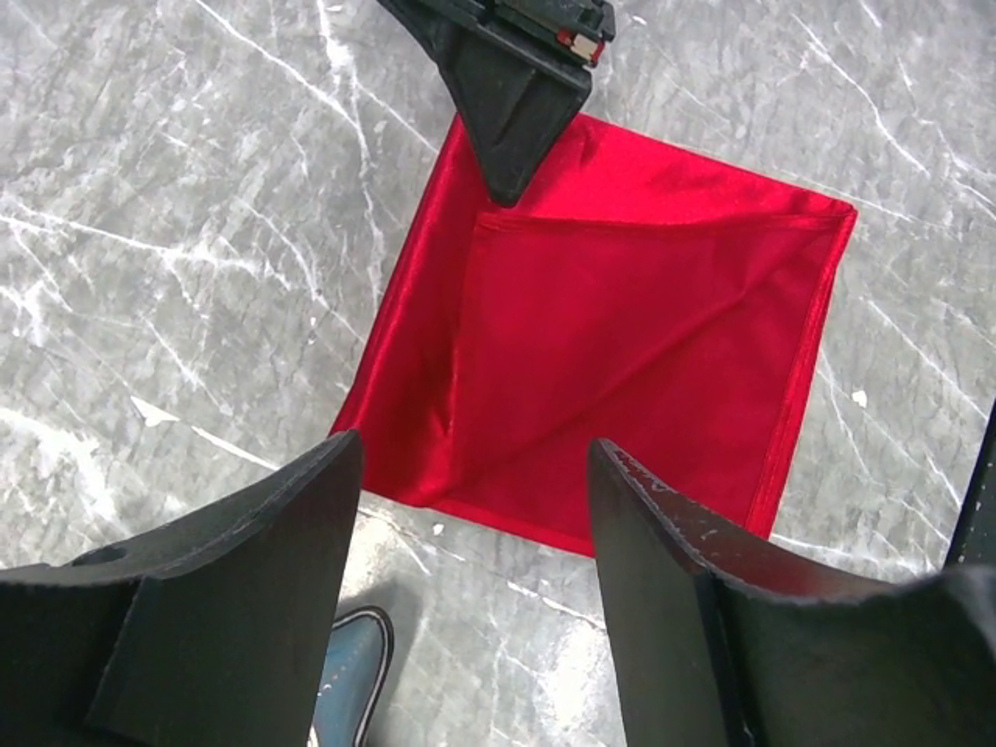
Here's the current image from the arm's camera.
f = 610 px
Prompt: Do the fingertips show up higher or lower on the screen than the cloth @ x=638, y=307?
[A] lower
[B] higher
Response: [A] lower

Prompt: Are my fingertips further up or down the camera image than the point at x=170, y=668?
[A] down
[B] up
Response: [B] up

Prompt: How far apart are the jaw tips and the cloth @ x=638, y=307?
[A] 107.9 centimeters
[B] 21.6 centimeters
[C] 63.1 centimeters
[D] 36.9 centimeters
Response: [B] 21.6 centimeters

